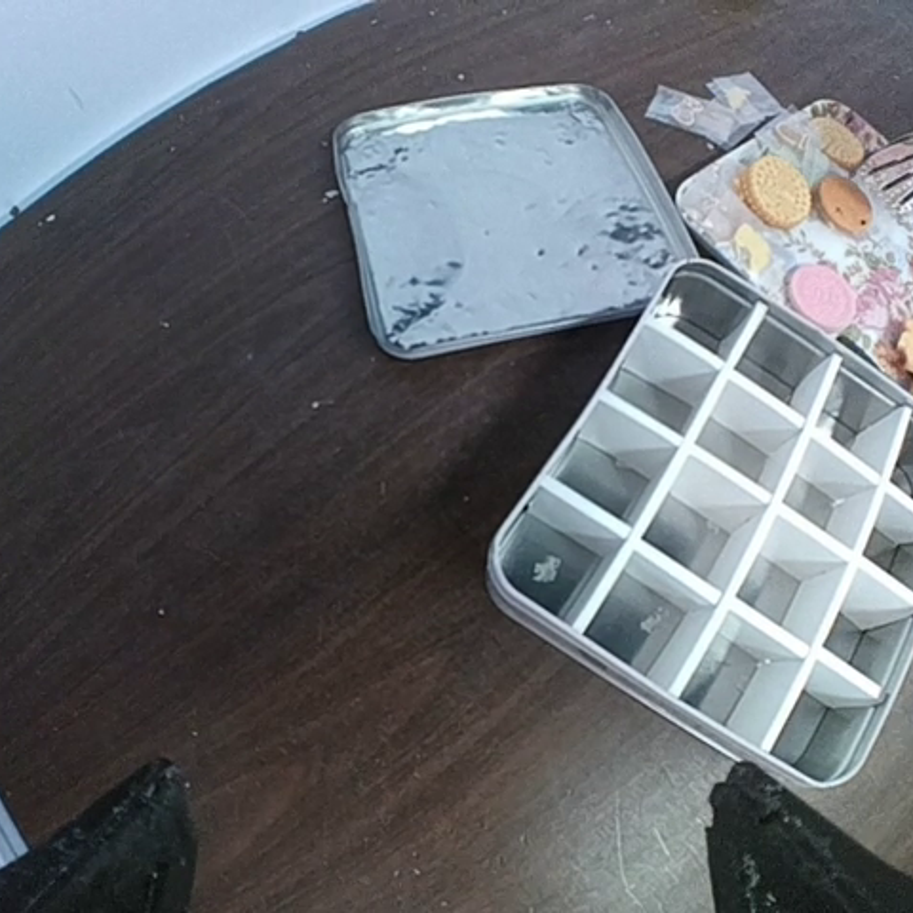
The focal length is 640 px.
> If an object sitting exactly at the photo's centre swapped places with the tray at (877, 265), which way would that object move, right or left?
right
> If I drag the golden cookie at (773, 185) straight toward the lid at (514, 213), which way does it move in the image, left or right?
left
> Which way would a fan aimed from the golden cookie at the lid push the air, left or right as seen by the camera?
left
